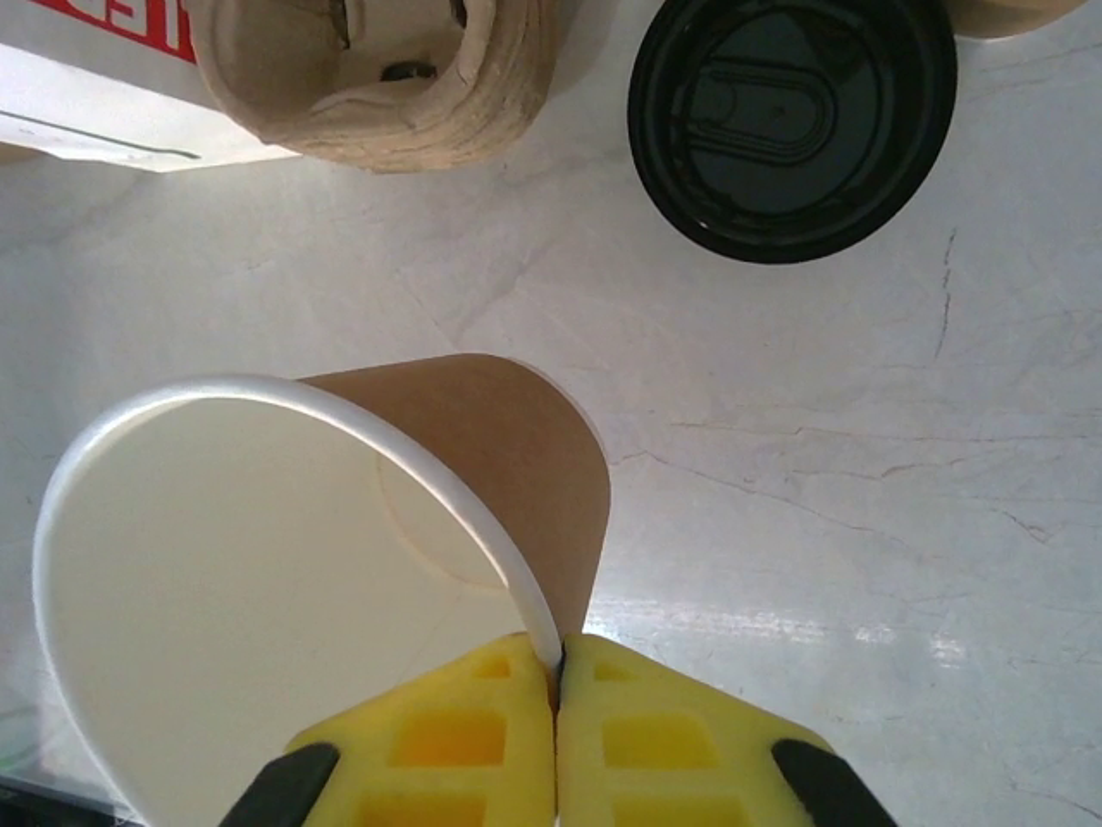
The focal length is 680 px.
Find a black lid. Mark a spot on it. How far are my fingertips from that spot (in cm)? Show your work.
Where the fingertips would meet: pixel (554, 671), depth ≈ 9.3 cm
Black lid: pixel (789, 119), depth ≈ 21.7 cm
Ahead = object depth - fingertip depth = 21.7 - 9.3 = 12.4 cm
Right of the fingertips ≈ 7.8 cm
Down from the fingertips ≈ -13.1 cm
Straight-line distance = √(ahead² + right² + down²) = √(12.4² + 7.8² + (-13.1)²) = 19.7 cm
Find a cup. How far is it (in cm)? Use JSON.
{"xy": [266, 550], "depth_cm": 14.3}
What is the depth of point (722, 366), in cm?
26.8
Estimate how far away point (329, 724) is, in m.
0.067
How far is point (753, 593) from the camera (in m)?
0.279
